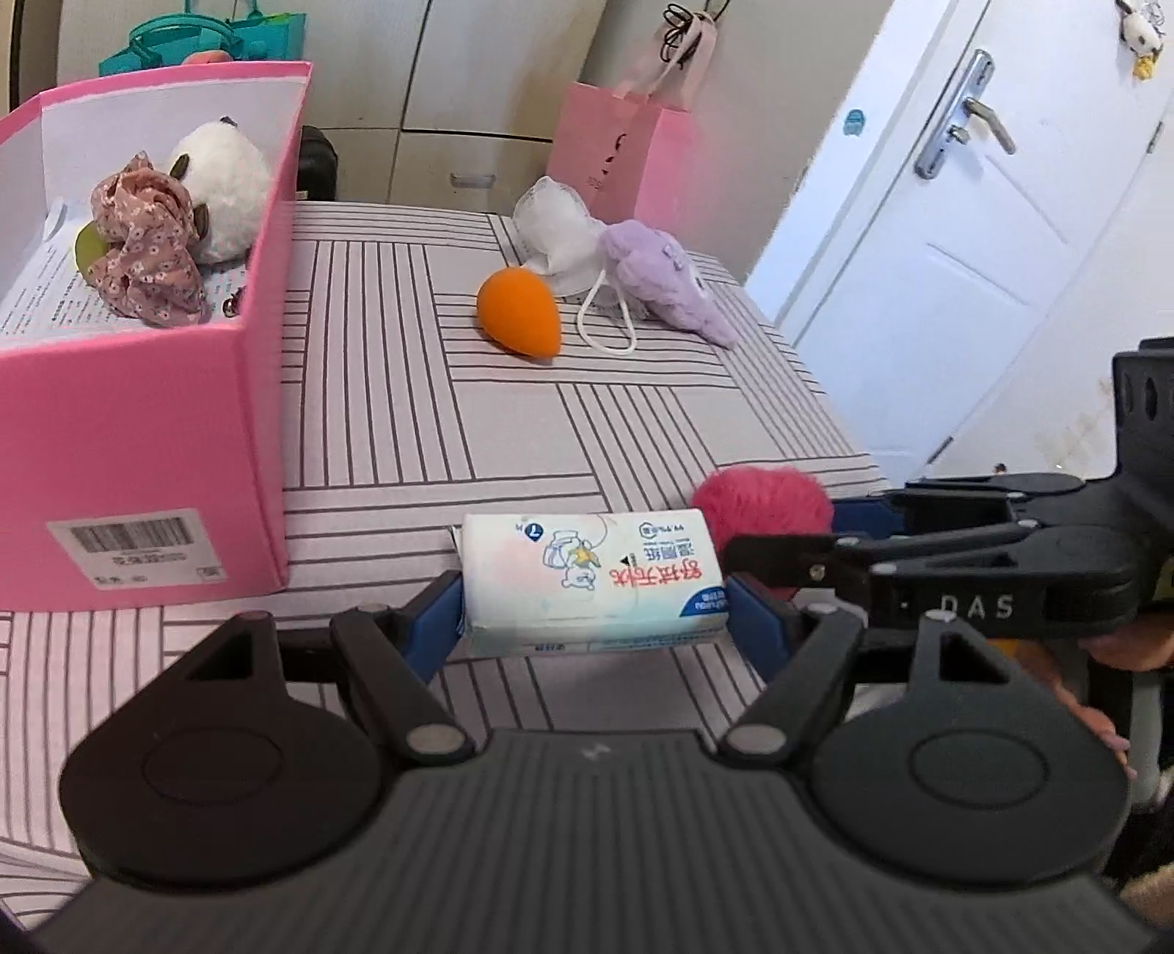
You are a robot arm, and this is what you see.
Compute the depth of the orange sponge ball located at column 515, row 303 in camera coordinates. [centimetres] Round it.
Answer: It's about 27 centimetres away.
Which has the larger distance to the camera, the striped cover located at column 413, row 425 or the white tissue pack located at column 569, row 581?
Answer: Probably the striped cover.
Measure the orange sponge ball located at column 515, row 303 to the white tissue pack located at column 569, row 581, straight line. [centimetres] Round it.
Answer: Approximately 17 centimetres.
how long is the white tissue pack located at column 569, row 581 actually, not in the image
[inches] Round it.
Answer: That's around 3 inches.
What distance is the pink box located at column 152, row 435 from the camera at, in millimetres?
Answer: 89 millimetres from the camera.
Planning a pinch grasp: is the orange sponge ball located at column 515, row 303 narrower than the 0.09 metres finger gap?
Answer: yes
